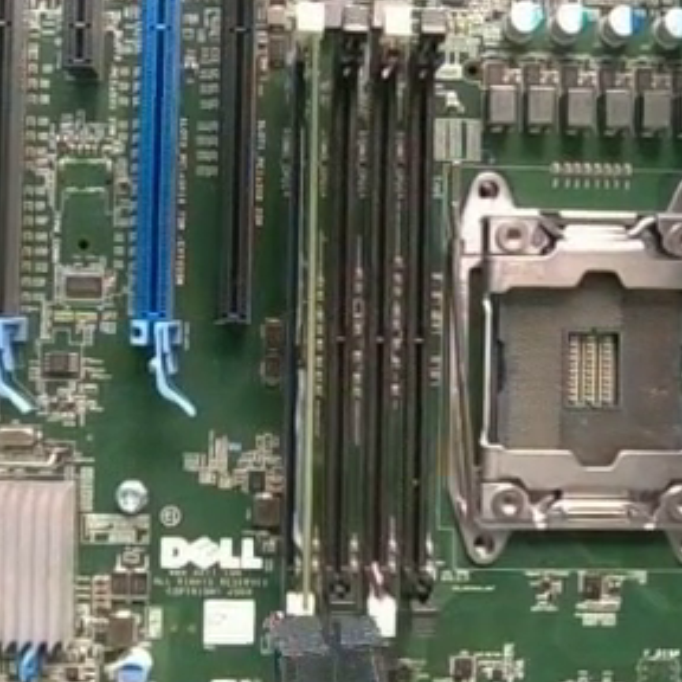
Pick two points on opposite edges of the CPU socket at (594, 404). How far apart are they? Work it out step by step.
True size: about 8.5 cm
Endpoints: (594, 211), (594, 529)
Size in the image = 529 - 211 = 318 px
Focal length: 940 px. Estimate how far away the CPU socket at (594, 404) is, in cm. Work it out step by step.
Distance = focal length * true size / size in the image = 940 * 8.5 / 318 = 25.1 cm
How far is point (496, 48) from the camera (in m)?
0.254
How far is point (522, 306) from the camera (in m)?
0.249
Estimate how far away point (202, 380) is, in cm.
24.9
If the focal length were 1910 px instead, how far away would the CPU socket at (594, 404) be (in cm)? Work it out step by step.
Distance = focal length * true size / size in the image = 1910 * 8.5 / 318 = 51.1 cm
